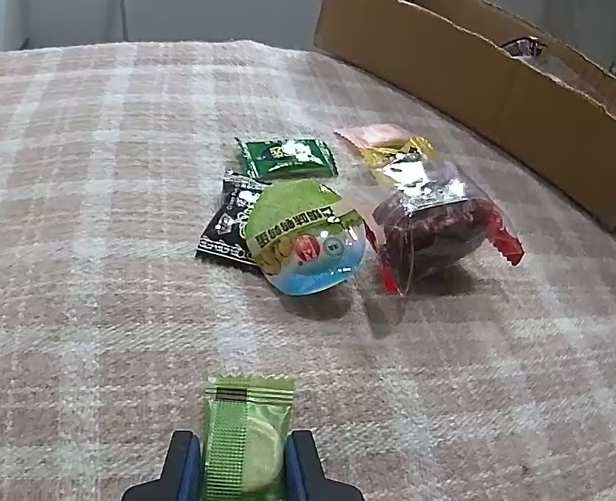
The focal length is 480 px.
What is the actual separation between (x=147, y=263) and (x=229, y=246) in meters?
0.030

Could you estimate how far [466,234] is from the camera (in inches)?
6.96

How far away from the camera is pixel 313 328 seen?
0.516 feet

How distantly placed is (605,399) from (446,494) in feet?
0.310

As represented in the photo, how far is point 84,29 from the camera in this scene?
2.033ft

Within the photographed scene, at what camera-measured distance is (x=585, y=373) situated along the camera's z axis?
0.569 feet

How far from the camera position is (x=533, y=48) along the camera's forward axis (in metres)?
0.326

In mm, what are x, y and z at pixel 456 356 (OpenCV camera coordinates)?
(54, 36, 163)

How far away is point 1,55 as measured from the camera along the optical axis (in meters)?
0.257

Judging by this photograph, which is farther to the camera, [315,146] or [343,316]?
[315,146]

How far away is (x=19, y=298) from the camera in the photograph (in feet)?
0.450

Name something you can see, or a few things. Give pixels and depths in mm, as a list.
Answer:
- green wafer packet (243,458): 113 mm
- cardboard box (485,75): 273 mm

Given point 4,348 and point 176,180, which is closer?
point 4,348

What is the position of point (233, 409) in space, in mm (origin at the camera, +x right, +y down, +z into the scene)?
(-19, 42, 122)

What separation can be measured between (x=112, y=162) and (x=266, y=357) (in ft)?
0.379

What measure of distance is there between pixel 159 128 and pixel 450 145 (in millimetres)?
166

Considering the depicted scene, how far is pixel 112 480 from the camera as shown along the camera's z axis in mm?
106
